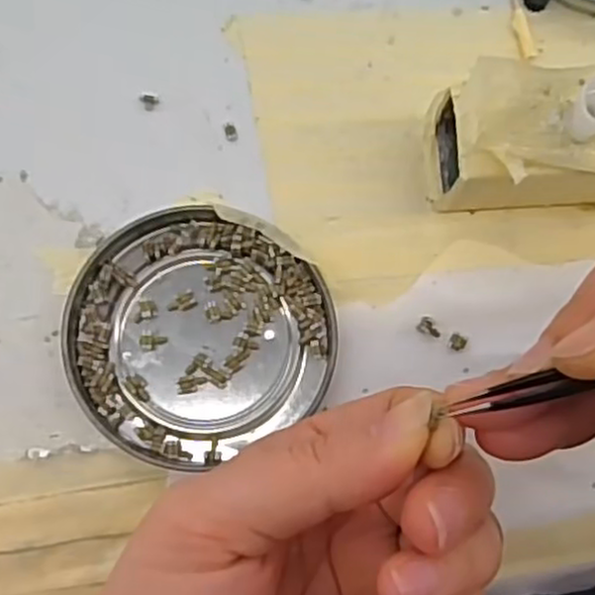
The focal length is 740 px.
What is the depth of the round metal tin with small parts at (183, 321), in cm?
23.1
